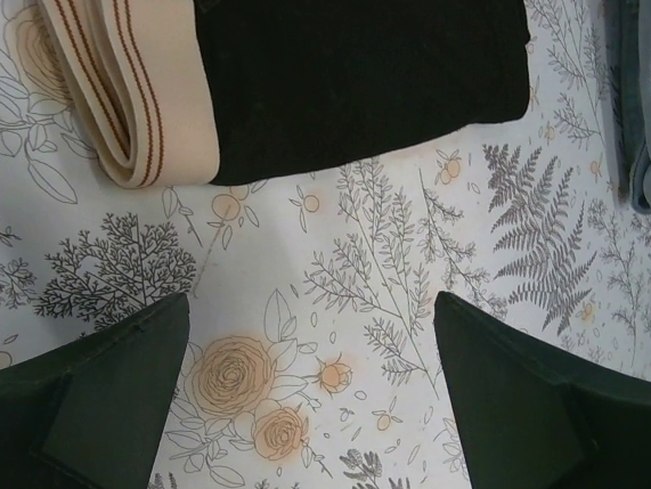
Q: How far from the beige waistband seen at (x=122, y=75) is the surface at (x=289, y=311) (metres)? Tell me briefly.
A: Between the surface at (x=289, y=311) and the beige waistband seen at (x=122, y=75), the distance is 0.124 m.
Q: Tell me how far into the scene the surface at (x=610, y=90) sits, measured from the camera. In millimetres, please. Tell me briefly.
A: The surface at (x=610, y=90) is at a depth of 325 mm.
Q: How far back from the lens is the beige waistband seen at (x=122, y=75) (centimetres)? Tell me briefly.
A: The beige waistband seen at (x=122, y=75) is at a depth of 14.2 cm.
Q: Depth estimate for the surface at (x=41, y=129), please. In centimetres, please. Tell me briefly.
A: In camera coordinates, the surface at (x=41, y=129) has a depth of 15.8 cm.
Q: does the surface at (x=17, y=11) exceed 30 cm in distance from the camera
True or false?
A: false
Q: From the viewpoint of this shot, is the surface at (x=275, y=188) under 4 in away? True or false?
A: false
